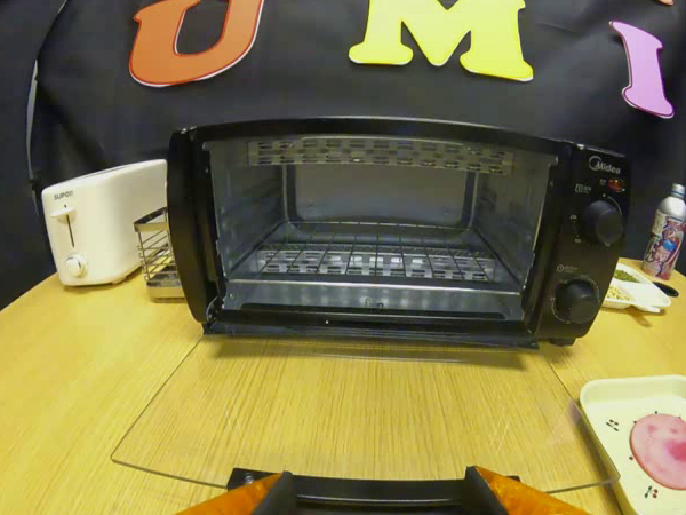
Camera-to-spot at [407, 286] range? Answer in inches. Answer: approx. 11.1 inches
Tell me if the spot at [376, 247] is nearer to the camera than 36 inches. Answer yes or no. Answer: yes
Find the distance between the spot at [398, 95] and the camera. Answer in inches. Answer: approx. 24.1 inches
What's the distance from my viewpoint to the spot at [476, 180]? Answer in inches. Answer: approx. 17.5 inches
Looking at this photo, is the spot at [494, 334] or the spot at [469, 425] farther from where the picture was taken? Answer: the spot at [494, 334]
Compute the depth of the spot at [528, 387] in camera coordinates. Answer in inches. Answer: approx. 9.1 inches
